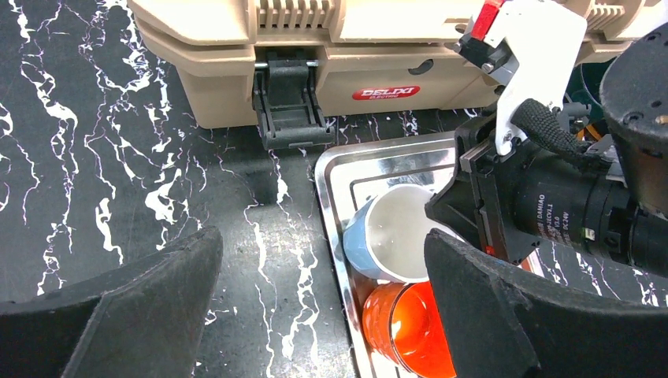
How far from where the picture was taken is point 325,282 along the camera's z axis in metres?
0.366

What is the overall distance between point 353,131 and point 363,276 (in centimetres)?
17.4

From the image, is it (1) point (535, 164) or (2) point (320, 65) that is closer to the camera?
(1) point (535, 164)

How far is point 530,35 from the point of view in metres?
0.164

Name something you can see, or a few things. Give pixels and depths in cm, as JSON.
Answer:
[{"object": "tan toolbox", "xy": [315, 47], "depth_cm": 24.3}, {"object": "orange cup", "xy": [406, 319], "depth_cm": 35.2}]

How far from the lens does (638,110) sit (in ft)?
0.330

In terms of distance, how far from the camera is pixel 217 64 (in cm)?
21.7

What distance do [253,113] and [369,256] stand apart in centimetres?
18.4

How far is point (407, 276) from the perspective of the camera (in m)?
0.284

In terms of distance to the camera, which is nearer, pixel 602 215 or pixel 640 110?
pixel 640 110

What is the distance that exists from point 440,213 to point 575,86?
294mm

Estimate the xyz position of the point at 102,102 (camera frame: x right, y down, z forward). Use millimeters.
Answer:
(-239, -95, 357)

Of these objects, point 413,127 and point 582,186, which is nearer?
point 582,186

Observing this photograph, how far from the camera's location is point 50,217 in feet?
1.045

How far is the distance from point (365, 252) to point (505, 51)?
0.176 m

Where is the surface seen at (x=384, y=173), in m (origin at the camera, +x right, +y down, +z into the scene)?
(0.069, -0.023, 0.415)

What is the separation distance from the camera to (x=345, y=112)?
15.64 inches

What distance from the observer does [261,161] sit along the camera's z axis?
0.383 metres
